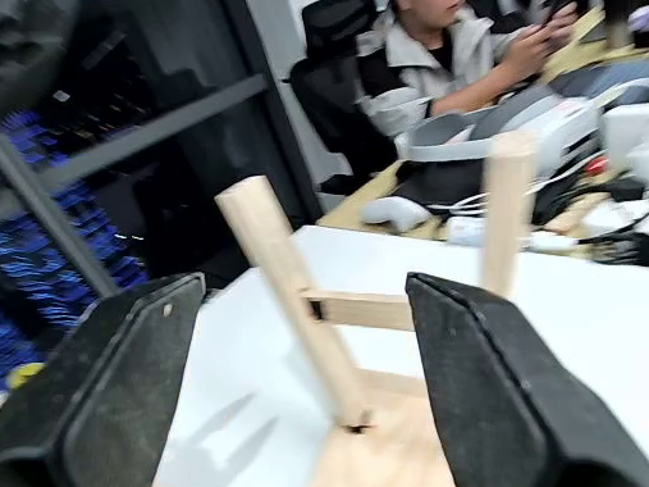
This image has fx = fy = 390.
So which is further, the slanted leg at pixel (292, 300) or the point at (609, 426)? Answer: The slanted leg at pixel (292, 300)
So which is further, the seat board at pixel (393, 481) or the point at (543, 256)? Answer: The point at (543, 256)
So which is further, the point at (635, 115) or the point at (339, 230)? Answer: The point at (339, 230)
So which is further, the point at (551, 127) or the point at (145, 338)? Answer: The point at (551, 127)
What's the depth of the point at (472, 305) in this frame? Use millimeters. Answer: Approximately 72 millimetres
